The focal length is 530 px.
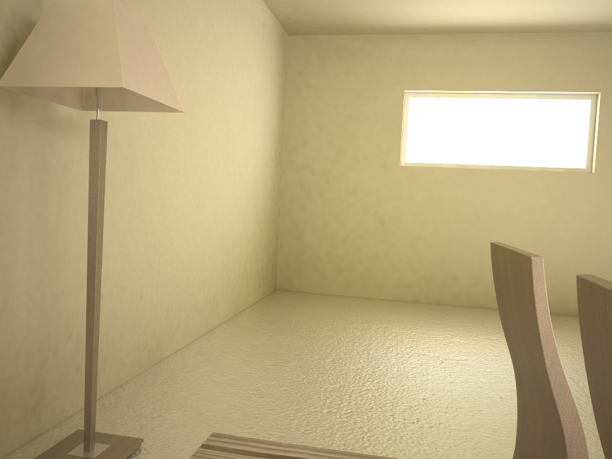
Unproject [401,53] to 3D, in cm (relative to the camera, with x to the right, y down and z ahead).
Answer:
(107, -196, 598)

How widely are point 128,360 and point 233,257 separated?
1.82 m

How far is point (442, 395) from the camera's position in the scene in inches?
122

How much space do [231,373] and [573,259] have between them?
13.6 ft

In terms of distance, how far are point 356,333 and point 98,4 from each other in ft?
10.8

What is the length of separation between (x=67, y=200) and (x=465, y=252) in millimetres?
4538

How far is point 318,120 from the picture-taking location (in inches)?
244

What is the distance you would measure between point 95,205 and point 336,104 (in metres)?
4.43

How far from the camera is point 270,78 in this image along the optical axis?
18.3 ft

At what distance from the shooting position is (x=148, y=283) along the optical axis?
324 cm

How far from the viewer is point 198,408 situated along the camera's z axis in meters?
2.74

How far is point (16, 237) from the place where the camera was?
2133 mm

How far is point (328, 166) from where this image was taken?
620 centimetres

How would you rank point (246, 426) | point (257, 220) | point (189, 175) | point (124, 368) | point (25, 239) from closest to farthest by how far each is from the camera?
point (25, 239) → point (246, 426) → point (124, 368) → point (189, 175) → point (257, 220)

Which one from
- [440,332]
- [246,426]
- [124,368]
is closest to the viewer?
[246,426]

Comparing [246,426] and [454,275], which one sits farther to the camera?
[454,275]

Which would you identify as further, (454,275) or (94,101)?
(454,275)

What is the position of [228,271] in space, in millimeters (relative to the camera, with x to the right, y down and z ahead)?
(-673, 368, 4664)

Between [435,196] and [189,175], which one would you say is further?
[435,196]

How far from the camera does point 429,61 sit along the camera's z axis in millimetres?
5927

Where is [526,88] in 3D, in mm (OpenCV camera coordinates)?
(2371, -1516, 5743)

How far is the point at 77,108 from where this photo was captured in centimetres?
236

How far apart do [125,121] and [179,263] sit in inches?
44.7
